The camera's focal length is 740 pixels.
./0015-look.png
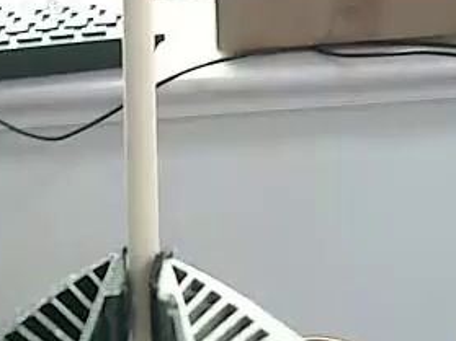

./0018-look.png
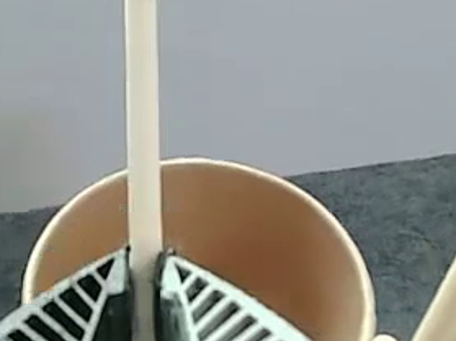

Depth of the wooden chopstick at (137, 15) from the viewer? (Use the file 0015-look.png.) Somewhere near 13.0 cm.
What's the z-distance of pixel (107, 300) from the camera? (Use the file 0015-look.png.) 11.7 cm or so.
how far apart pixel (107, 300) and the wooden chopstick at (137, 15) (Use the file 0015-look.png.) That's roughly 5.0 cm.
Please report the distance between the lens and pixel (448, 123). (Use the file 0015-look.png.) 51.5 cm from the camera.
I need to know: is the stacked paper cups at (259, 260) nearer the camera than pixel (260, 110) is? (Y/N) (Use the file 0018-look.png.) Y.
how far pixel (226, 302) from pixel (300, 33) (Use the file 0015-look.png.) About 37.1 cm apart.
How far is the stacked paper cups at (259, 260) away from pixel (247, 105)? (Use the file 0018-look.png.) About 21.1 cm, straight-line.
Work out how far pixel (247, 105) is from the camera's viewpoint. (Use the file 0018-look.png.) I'd say 40.3 cm.
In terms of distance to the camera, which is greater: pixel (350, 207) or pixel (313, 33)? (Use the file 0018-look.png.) Pixel (350, 207) is farther.
